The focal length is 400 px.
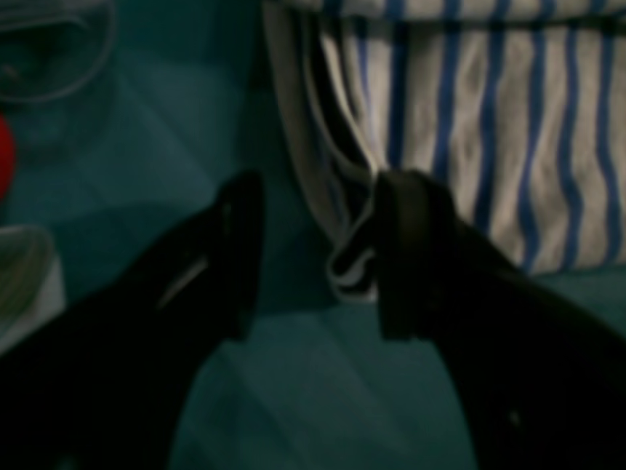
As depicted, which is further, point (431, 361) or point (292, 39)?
point (431, 361)

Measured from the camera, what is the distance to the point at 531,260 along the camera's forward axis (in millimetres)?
152

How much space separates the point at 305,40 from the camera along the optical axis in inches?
4.84

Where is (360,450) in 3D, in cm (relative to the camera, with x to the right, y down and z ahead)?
(1.9, 8.6, 15.7)

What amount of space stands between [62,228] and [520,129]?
0.536ft

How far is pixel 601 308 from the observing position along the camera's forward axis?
0.165 m

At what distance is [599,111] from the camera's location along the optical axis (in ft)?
0.497

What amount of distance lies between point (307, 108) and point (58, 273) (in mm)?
94

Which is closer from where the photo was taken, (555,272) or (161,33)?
(161,33)

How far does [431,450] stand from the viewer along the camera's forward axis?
6.41 inches

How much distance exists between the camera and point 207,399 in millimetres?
144

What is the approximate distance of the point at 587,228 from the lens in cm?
15.2

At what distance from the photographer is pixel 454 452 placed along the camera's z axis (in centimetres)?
16.4

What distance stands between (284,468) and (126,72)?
0.151 meters

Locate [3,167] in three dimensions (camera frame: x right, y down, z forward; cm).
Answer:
(-9.0, -2.0, 11.9)

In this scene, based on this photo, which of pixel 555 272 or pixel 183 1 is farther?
pixel 555 272

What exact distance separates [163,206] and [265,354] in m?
0.063

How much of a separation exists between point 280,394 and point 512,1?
0.526 feet

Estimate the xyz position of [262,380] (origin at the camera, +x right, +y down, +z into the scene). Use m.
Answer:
(-0.018, 0.053, 0.147)

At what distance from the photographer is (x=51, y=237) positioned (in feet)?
0.410

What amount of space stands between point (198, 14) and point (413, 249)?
0.333 ft
